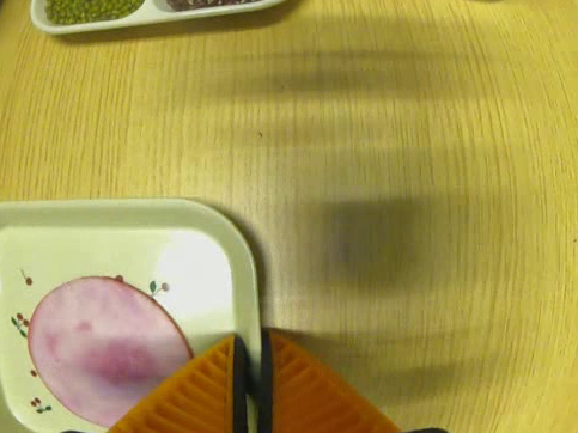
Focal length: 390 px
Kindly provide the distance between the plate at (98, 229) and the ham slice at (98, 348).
6.1 cm
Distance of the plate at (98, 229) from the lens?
15.2 cm
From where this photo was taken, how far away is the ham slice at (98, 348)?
14.4 cm
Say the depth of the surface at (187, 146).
15.8 cm
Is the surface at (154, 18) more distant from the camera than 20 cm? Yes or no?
No
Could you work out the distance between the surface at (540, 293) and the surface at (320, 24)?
17.5 cm
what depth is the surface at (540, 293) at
14.7 cm
